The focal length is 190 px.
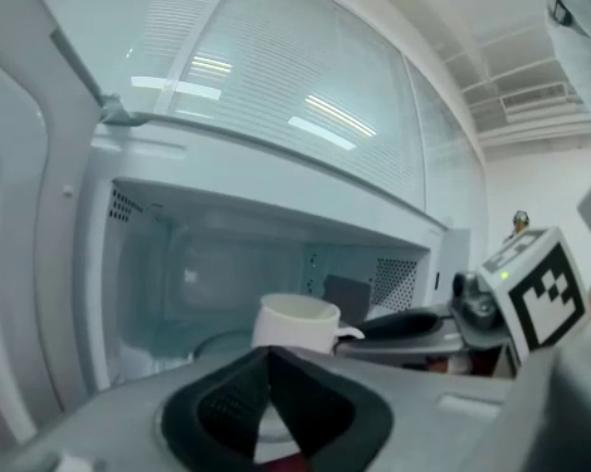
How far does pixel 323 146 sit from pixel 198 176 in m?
0.575

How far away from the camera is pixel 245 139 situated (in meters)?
0.108

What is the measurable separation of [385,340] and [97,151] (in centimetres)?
22.0

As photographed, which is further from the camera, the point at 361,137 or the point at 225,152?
the point at 361,137

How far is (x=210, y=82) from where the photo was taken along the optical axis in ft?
1.325

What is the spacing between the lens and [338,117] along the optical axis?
0.642 metres

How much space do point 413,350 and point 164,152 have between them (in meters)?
0.193

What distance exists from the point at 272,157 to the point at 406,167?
998 mm

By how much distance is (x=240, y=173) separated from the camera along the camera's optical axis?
10.7 cm

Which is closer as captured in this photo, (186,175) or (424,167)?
(186,175)

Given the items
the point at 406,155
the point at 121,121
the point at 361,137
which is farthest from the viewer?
the point at 406,155

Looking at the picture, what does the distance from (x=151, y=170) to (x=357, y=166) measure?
0.699 m

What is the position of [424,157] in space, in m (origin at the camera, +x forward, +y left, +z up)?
(1.011, -0.757, 0.459)

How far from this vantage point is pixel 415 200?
919mm

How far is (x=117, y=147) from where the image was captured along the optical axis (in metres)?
0.070

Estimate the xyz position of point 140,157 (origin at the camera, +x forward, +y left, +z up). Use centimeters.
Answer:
(7.7, 8.0, 4.5)

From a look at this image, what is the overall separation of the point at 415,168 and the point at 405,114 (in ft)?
1.071

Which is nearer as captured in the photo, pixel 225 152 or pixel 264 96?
pixel 225 152

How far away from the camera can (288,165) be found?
0.406ft

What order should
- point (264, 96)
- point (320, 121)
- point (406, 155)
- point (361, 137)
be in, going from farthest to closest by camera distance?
point (406, 155)
point (361, 137)
point (320, 121)
point (264, 96)

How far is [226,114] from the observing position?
426 millimetres

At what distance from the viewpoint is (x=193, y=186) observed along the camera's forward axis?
0.305 feet

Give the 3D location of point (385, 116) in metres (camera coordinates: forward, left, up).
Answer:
(0.823, -0.441, 0.568)
